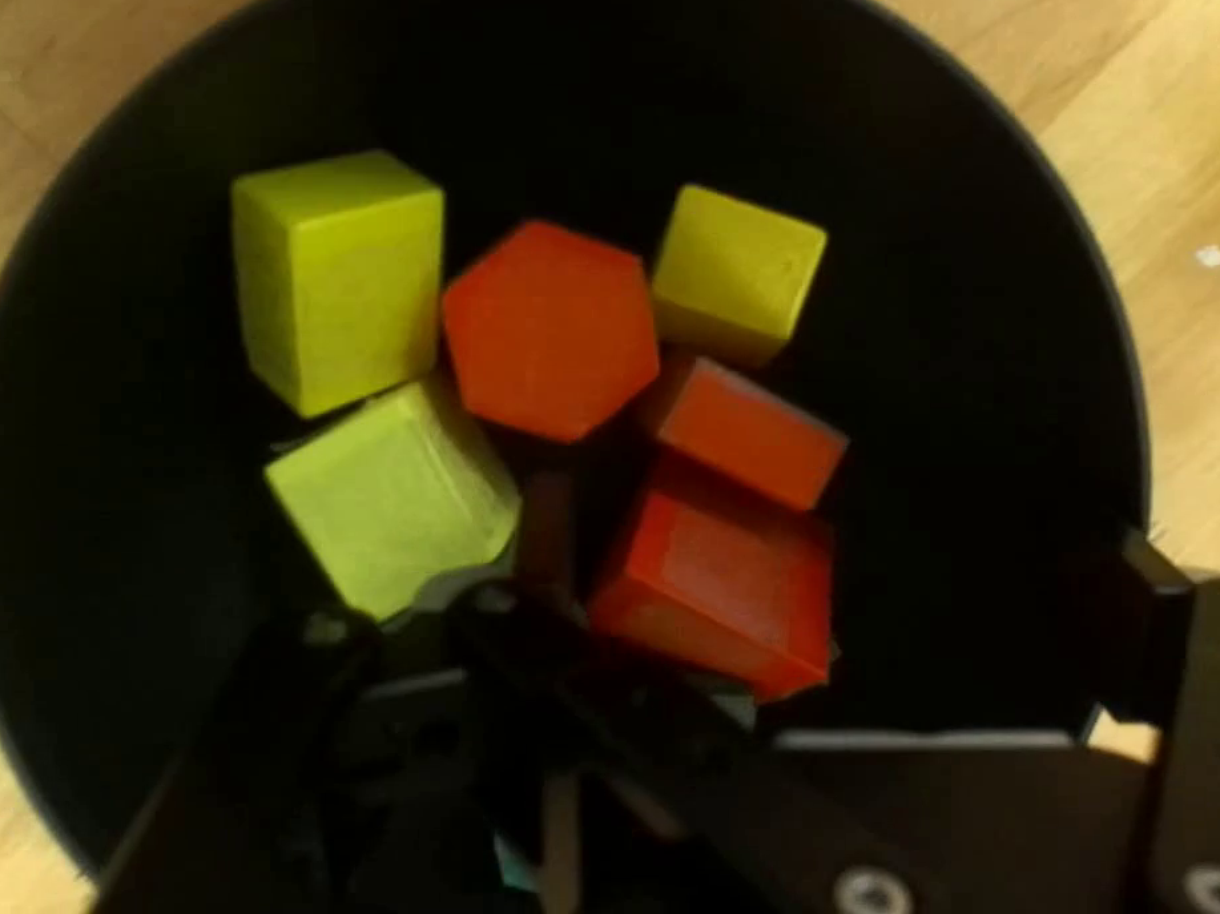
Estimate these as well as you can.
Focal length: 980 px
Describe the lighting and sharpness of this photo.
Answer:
The photo is dim and slightly blurry, with the gripper mostly lost in shadow.
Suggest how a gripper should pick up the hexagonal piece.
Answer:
Grip it by two opposite flat sides.
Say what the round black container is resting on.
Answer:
a light wooden surface
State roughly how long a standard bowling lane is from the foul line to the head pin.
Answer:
A standard bowling lane is about 18 metres (60 feet) from the foul line to the head pin.
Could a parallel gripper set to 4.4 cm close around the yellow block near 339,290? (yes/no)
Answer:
yes
